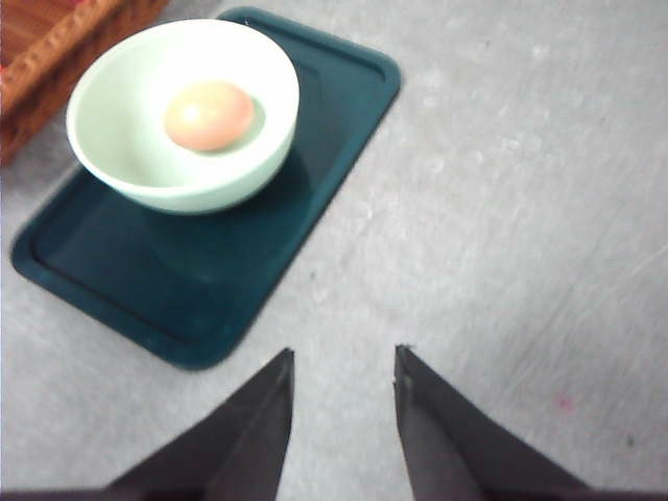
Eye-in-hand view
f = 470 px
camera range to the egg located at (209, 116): 298 millimetres
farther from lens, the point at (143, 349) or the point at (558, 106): the point at (558, 106)
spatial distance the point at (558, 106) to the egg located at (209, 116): 250 millimetres
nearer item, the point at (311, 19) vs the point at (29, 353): the point at (29, 353)
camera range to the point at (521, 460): 74 millimetres
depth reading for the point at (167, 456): 74 millimetres
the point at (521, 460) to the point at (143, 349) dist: 250 millimetres
